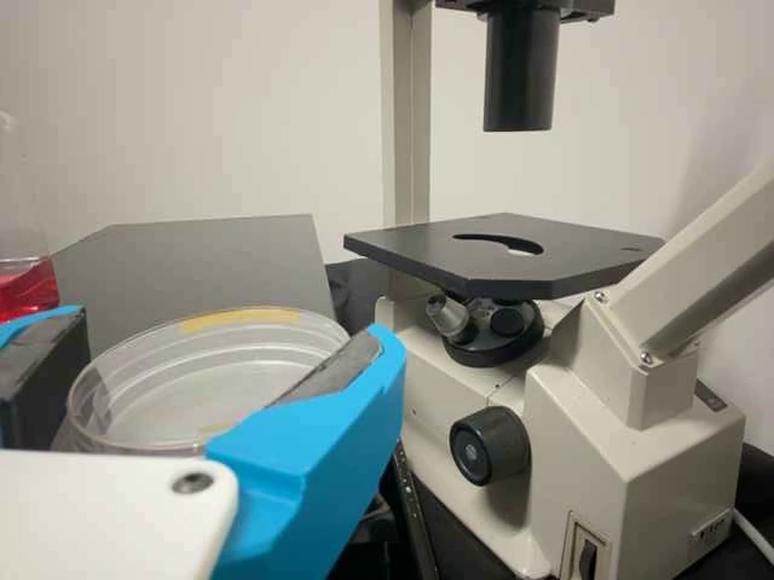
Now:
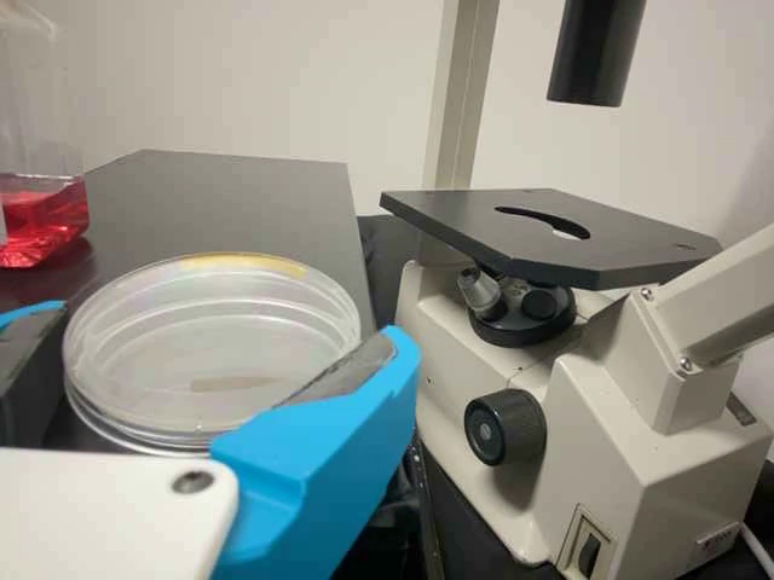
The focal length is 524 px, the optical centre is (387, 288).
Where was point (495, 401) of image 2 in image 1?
[476, 421]
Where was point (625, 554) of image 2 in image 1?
[621, 554]
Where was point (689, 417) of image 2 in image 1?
[661, 410]
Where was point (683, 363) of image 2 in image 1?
[644, 357]
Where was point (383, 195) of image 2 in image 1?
[346, 237]
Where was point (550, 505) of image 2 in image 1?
[545, 517]
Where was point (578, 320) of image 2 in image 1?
[546, 333]
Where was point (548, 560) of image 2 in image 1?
[551, 573]
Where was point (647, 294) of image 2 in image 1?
[600, 296]
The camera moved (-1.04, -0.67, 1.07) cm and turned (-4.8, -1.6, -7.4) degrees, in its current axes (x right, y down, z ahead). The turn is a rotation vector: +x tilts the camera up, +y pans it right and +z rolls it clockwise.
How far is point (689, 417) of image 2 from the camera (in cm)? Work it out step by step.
Same point in image 1: (661, 410)
Lens distortion: small
Corrected for the turn = (661, 410) rotated by (4.8, 1.6, 7.4) degrees = (659, 401)
Parallax in x = 659 - 689 = -30 px
Pixels from centre = 659 - 387 = 272 px
Depth = (focal length * move right - pixels from centre * move ahead) / parallax = (524 * (-1.04) - 272 * 1.07) / (-30) = (-544.96 - 291.04) / (-30) = -836 / (-30) = 27.9 cm
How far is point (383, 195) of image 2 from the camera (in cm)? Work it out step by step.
Same point in image 1: (346, 237)
Lens distortion: small
Corrected for the turn = (346, 237) rotated by (4.8, 1.6, 7.4) degrees = (370, 188)
Parallax in x = 370 - 383 = -13 px
Pixels from centre = 370 - 387 = -17 px
Depth = (focal length * move right - pixels from centre * move ahead) / parallax = (524 * (-1.04) - (-17) * 1.07) / (-13) = (-544.96 - (-18.19)) / (-13) = -526.77 / (-13) = 40.5 cm
